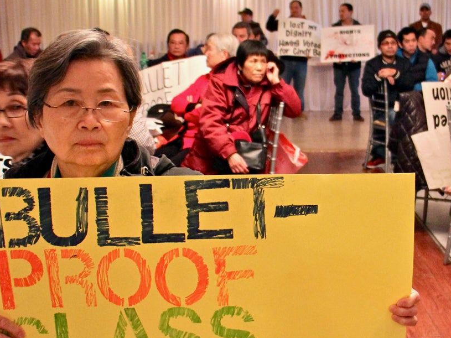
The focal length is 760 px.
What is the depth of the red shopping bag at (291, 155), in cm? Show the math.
Edges: (282, 132), (282, 174)
Real size ≈ 26.6 cm
Apparent size = 174 − 132 = 42 px
Depth = focal length × real size ÷ apparent size = 760 × 26.6 ÷ 42 = 481.3 cm
